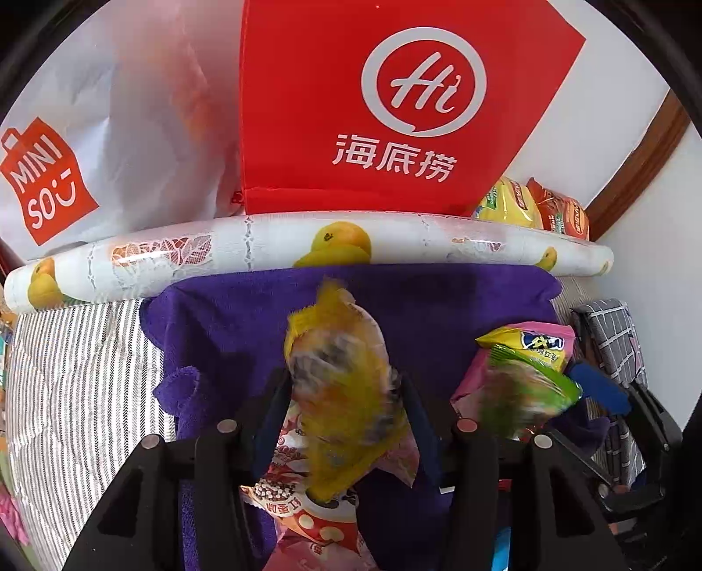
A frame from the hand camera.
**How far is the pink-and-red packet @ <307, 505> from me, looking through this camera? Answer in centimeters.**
Approximately 9.3 cm.

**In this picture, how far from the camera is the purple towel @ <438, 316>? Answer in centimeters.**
That's 21.9 cm.

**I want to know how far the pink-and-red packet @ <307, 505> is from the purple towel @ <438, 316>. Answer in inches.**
Roughly 6.9 in.

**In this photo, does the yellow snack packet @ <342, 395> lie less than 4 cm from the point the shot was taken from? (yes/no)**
no

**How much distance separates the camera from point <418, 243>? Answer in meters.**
0.189 m or so.

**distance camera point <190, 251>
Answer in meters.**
0.145 m from the camera.

